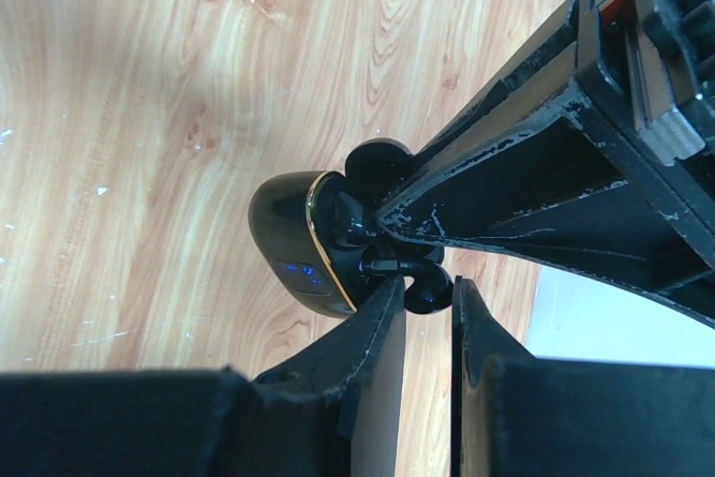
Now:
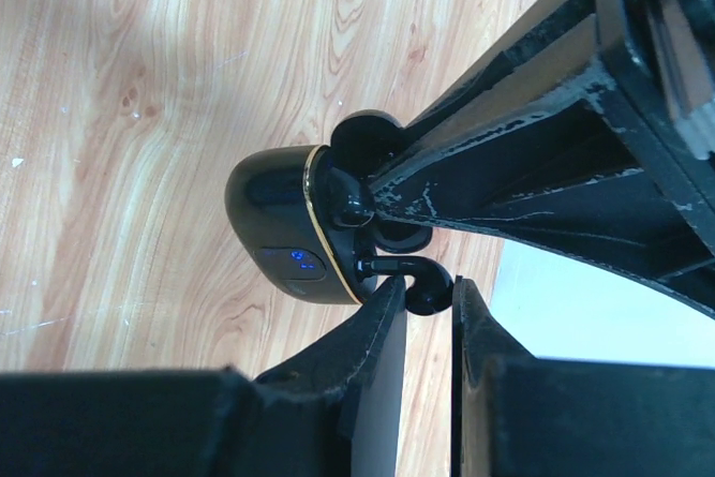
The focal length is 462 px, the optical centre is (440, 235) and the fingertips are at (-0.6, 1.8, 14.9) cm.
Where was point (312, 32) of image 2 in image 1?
[352, 67]
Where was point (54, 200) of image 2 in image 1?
[130, 224]
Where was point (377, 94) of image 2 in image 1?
[413, 122]
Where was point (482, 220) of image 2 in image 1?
[488, 238]
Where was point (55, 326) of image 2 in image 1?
[128, 336]
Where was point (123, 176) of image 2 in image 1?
[187, 201]
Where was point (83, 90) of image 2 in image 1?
[155, 127]
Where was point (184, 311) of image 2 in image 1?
[237, 325]
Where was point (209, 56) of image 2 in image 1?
[260, 92]
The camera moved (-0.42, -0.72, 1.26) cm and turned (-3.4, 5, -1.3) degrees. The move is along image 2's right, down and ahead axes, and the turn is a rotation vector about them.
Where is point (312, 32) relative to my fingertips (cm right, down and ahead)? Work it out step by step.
Same point in image 1: (352, 67)
Lens distortion: small
Without the rotation = (352, 67) rotated by (3.4, -5, 1.3) degrees = (311, 29)
Parallax in y = 29 - 32 = -3 px, too small to triangulate
Estimated depth ≈ 29.8 cm
Right of the camera = (x - centre x) · depth / focal length = (312 - 440) · 29.8 / 462 = -8.3 cm
Down from the camera = (y - centre y) · depth / focal length = (32 - 235) · 29.8 / 462 = -13.1 cm
From the fingertips = (right, down, depth) - fingertips = (-8.3, -13.1, 29.8) - (-0.6, 1.8, 14.9) = (-7.7, -14.9, 14.9) cm
Between the fingers? no
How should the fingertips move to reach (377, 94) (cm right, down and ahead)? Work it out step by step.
Same point in image 1: (413, 122)
Lens distortion: small
Without the rotation = (413, 122) rotated by (3.4, -5, 1.3) degrees = (374, 90)
Parallax in y = 90 - 94 = -4 px, too small to triangulate
Estimated depth ≈ 35.7 cm
Right of the camera = (x - centre x) · depth / focal length = (377 - 440) · 35.7 / 462 = -4.9 cm
Down from the camera = (y - centre y) · depth / focal length = (94 - 235) · 35.7 / 462 = -10.9 cm
From the fingertips = (right, down, depth) - fingertips = (-4.9, -10.9, 35.7) - (-0.6, 1.8, 14.9) = (-4.3, -12.7, 20.8) cm
Between the fingers? no
